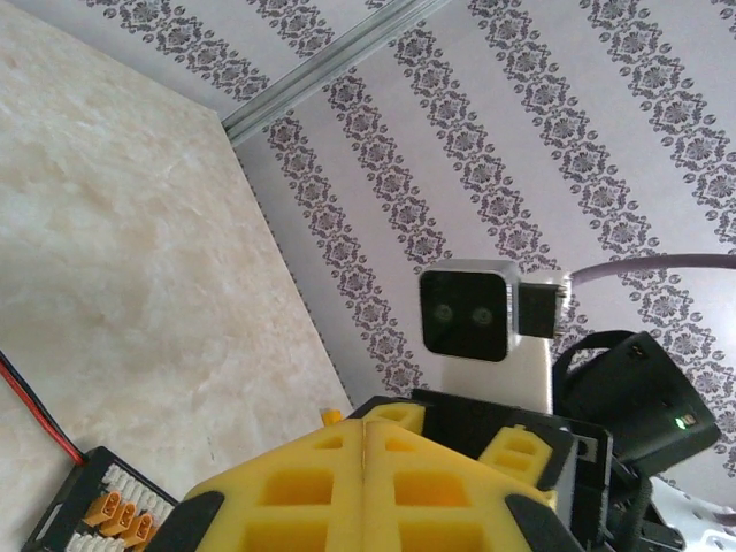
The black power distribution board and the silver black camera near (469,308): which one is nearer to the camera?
The silver black camera is nearer.
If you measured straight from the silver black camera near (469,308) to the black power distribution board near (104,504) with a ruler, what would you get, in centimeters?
Around 25.2 cm.
